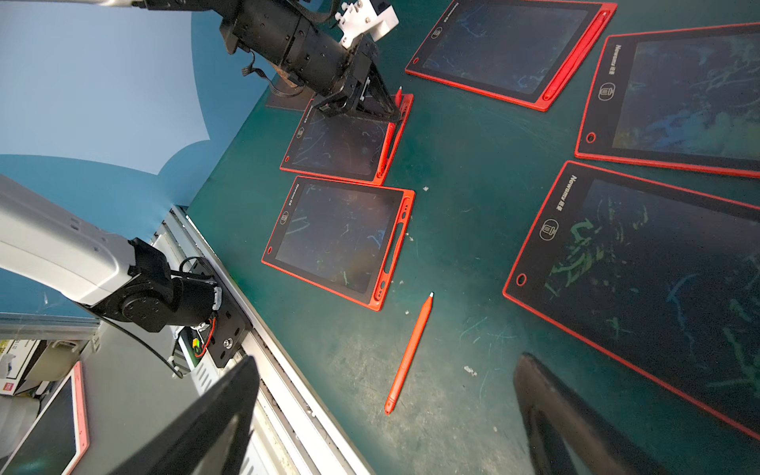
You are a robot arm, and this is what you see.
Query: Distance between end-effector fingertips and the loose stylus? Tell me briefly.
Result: About 7.9 inches straight-line.
